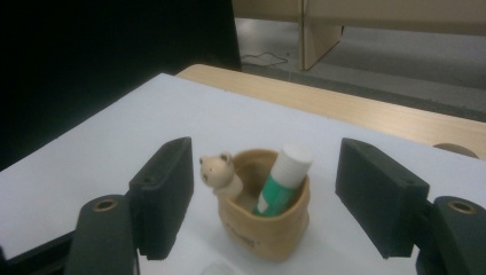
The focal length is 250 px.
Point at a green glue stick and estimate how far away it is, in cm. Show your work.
Location: (294, 160)
Opposite edges: (269, 176), (296, 190)
Apparent span = √((296 − 269)² + (190 − 176)²) = 30 px
True span ≈ 2.3 cm
Distance = focal length × true span / apparent span = 250 × 2.3 / 30 = 19.2 cm
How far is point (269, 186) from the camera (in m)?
0.20
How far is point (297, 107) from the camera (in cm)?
42.5
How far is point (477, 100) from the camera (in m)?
1.35
